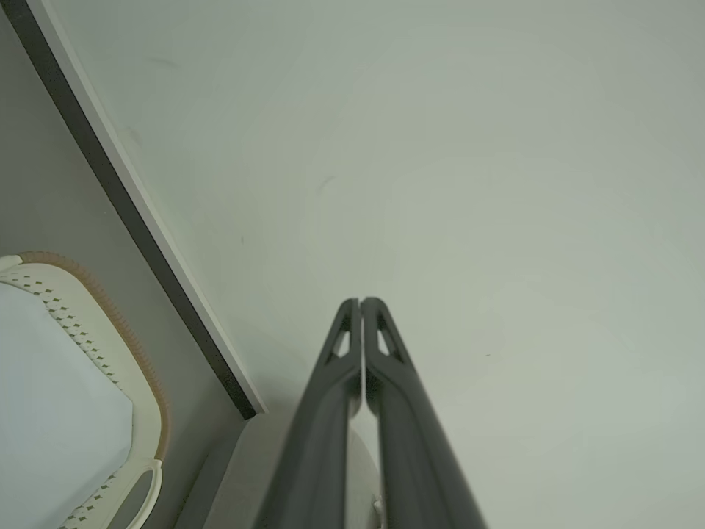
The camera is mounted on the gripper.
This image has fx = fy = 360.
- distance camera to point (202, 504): 0.584 m
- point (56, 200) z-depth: 0.515 m
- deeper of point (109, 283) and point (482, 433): point (482, 433)
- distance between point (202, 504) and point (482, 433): 0.617 m
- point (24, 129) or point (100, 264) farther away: point (100, 264)
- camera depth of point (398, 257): 0.616 m
